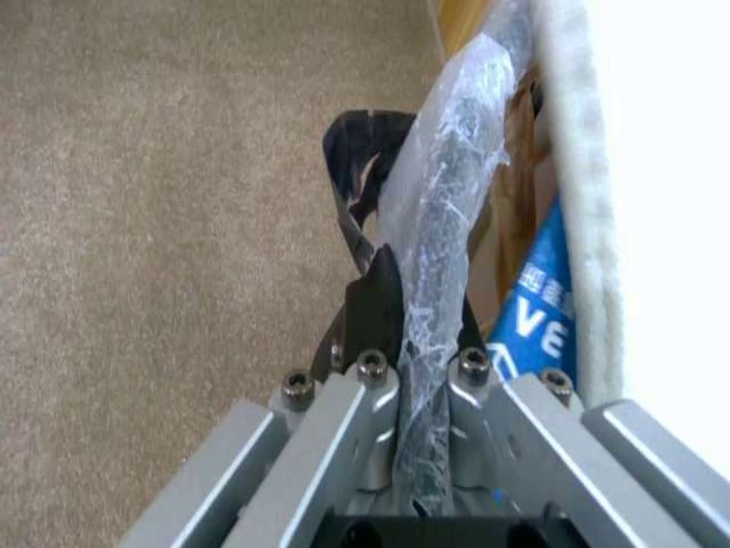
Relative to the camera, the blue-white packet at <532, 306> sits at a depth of 123 mm.
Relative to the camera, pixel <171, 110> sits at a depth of 506 mm.
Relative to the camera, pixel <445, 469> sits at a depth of 94 mm.
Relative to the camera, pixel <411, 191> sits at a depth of 110 mm.
